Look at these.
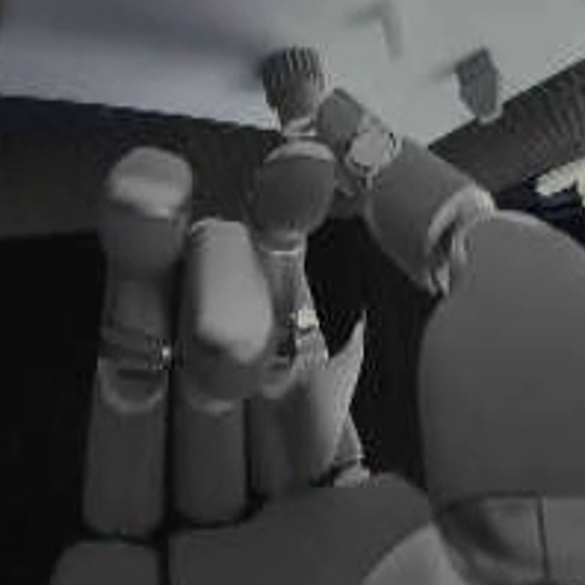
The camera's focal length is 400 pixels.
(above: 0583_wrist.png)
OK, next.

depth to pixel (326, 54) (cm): 13
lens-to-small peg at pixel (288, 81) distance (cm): 12
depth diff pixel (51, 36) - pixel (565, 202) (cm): -136
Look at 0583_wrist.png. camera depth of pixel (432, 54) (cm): 15
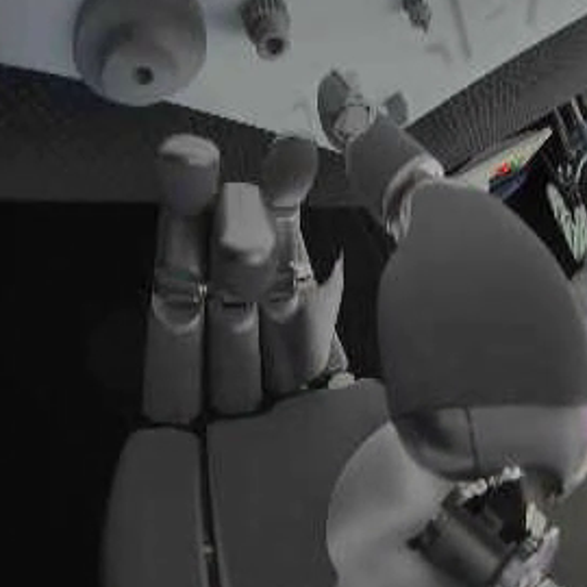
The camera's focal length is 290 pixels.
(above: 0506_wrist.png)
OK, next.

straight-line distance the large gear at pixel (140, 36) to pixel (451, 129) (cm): 40
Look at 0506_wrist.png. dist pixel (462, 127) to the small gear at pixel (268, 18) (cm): 37
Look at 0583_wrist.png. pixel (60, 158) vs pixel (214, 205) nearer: pixel (60, 158)
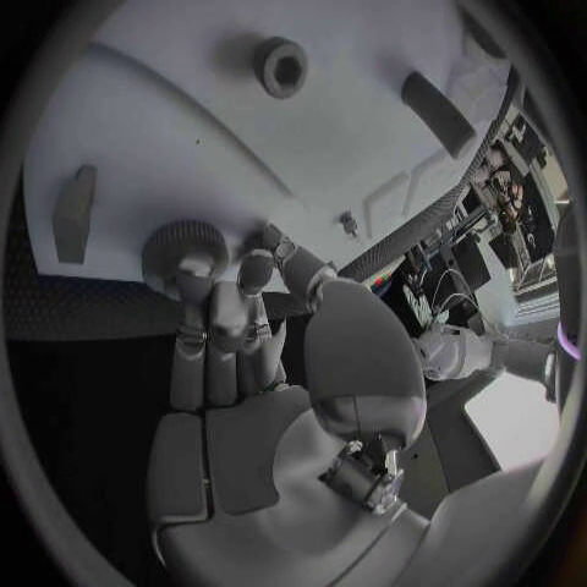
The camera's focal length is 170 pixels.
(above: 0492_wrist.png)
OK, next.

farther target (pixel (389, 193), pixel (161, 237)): pixel (389, 193)
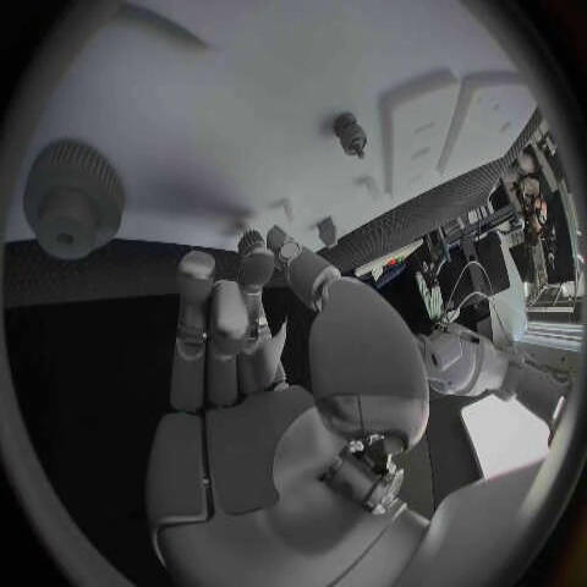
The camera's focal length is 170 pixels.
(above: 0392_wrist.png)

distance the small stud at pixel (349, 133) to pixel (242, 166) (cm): 6
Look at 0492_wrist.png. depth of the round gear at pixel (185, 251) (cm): 8
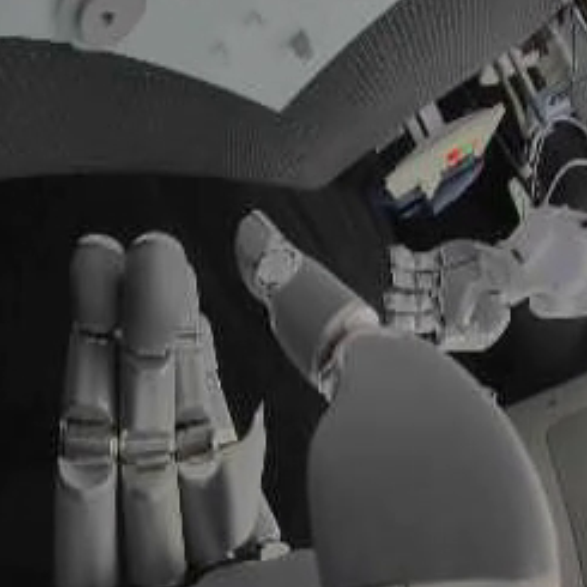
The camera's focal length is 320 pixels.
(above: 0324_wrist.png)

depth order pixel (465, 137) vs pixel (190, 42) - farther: pixel (465, 137)
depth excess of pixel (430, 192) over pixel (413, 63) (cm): 126
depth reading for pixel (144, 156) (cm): 36
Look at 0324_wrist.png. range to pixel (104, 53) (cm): 21
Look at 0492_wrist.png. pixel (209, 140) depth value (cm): 5
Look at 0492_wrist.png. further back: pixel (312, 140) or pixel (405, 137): pixel (405, 137)
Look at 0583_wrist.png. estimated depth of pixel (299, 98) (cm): 13
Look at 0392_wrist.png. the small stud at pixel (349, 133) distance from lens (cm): 6
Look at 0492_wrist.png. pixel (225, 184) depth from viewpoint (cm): 8
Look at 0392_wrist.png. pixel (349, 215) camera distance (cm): 18
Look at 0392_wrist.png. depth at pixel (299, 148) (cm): 8
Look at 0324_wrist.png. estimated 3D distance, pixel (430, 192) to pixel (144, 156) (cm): 171
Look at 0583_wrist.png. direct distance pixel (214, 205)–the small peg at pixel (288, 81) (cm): 16
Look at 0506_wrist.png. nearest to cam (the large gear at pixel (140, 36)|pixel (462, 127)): large gear at pixel (140, 36)
